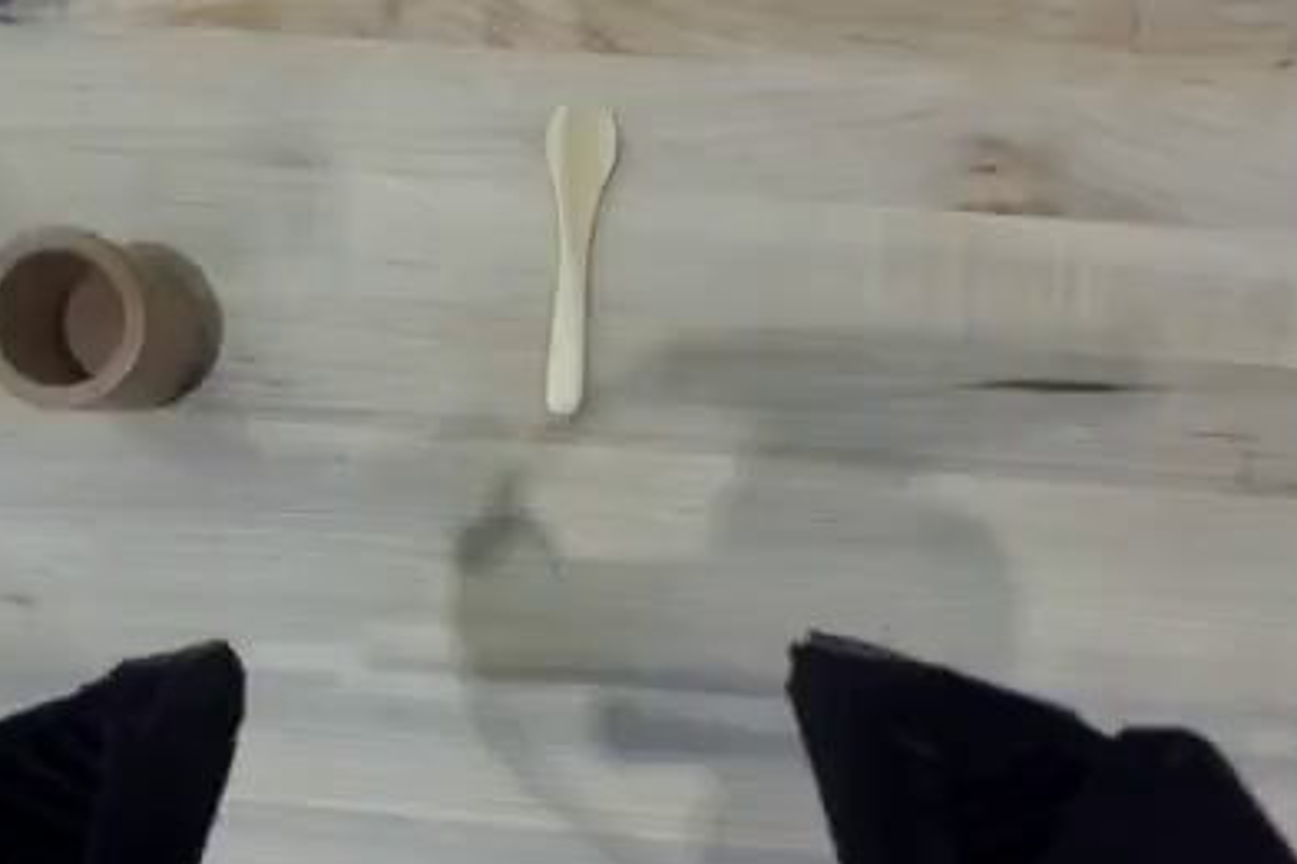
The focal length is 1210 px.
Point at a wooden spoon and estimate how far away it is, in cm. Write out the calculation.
Pixel: (583, 130)
Edges: (582, 107), (582, 402)
Apparent size = 402 − 107 = 295 px
Physical size ≈ 10.3 cm
Distance from the camera = focal length × physical size ÷ apparent size = 1210 × 10.3 ÷ 295 = 42.2 cm
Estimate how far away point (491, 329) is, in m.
0.438
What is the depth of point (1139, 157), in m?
0.420
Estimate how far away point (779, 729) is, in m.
0.451
